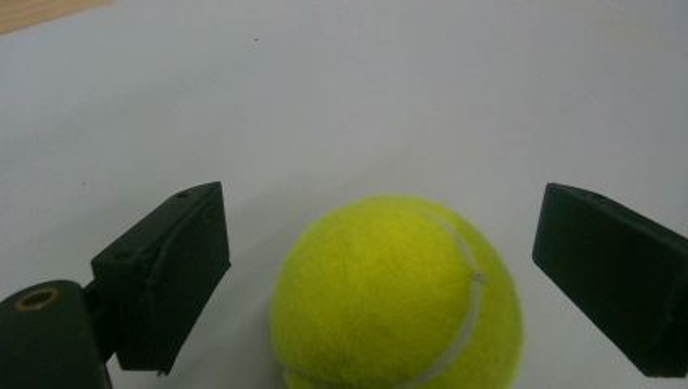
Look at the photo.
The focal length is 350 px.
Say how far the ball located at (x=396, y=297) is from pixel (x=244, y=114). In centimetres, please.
11.8 centimetres
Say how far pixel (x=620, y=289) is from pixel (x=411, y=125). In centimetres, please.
11.7 centimetres
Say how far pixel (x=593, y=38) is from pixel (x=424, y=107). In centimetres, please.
15.4 centimetres
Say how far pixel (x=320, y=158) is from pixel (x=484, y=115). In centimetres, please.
9.5 centimetres
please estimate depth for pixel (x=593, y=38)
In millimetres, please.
238 millimetres
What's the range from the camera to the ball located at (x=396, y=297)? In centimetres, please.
7.0 centimetres
